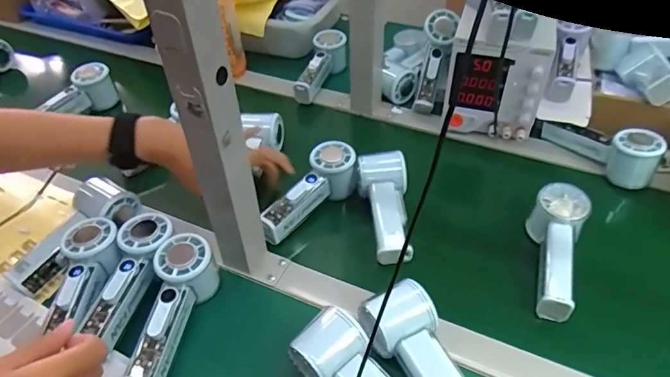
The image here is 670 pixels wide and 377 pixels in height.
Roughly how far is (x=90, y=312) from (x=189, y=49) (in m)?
0.280

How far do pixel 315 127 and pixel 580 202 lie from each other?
43.9 cm

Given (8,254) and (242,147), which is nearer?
(242,147)

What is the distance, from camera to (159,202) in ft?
2.462

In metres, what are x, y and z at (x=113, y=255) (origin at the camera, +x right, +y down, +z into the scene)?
(-0.237, 0.072, 0.513)

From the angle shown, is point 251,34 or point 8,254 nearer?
point 8,254

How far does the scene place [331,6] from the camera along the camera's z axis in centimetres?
89.3

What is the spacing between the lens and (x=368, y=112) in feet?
2.528

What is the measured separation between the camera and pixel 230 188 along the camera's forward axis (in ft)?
1.501

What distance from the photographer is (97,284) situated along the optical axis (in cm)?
49.3

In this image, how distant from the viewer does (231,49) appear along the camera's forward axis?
2.723 ft

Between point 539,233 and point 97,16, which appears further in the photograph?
point 97,16

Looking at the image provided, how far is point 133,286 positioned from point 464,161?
527mm

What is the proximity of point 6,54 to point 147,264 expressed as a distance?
2.337ft

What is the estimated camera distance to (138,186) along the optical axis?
2.347ft

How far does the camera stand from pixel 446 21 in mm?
754

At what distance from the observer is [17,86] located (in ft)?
3.278

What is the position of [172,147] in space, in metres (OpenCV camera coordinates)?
(-0.183, -0.046, 0.540)

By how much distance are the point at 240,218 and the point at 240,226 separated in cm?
1.1

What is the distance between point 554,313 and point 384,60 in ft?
1.465

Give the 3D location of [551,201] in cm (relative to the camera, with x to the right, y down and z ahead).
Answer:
(25.1, 1.5, 55.3)

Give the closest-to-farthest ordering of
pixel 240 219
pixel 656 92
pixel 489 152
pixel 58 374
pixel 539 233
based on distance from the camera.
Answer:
pixel 58 374
pixel 240 219
pixel 539 233
pixel 656 92
pixel 489 152

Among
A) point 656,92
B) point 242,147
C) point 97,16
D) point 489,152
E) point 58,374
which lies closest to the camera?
point 58,374
